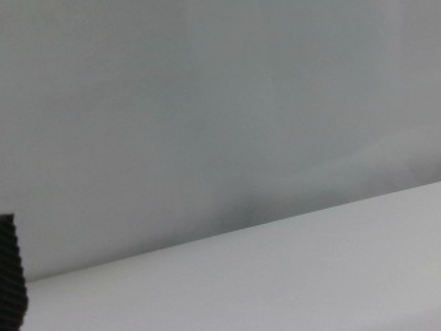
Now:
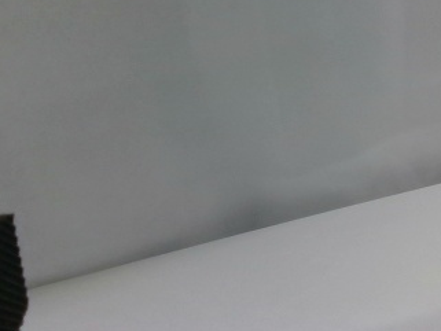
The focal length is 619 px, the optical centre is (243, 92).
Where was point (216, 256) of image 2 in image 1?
[211, 252]
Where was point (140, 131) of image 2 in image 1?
[137, 126]
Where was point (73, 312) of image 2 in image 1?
[68, 307]
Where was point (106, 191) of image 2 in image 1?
[102, 187]
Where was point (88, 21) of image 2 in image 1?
[86, 16]
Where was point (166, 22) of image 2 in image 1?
[164, 18]
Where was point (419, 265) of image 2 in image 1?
[414, 264]
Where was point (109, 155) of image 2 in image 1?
[105, 151]
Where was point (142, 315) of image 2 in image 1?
[136, 310]
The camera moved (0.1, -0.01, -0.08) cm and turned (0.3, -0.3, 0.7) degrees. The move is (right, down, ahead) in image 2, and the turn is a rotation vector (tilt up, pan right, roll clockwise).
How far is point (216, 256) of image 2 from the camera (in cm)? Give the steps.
In image 1: (211, 252)
Lens distortion: small
Without the rotation = (211, 252) rotated by (-0.3, 0.3, -0.7) degrees = (216, 256)
Shift in x = 216 − 216 = 0 px, too small to triangulate
Depth ≈ 58.7 cm
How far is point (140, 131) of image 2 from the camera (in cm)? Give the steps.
In image 1: (137, 126)
Lens distortion: small
Without the rotation = (137, 126) rotated by (-0.3, 0.3, -0.7) degrees = (141, 130)
Shift in x = 141 − 140 = 1 px, too small to triangulate
Depth ≈ 59.4 cm
